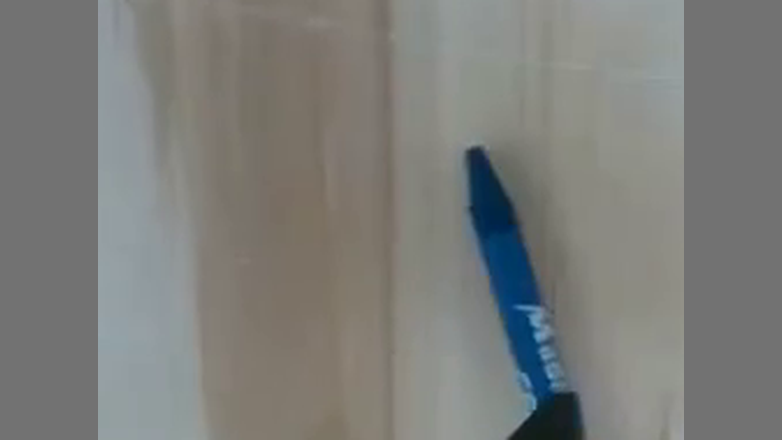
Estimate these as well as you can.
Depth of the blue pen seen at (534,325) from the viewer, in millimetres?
133
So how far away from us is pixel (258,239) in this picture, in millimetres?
142
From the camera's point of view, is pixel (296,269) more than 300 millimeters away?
Nope
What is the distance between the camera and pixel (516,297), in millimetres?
132
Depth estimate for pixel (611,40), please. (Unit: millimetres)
125
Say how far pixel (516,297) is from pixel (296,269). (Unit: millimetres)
40
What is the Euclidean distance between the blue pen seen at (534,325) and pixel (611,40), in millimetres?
51
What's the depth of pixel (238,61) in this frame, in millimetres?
136
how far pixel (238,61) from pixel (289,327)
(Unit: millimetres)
47
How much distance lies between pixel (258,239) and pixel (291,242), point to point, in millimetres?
6
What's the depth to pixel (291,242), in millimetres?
141
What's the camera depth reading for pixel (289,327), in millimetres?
145
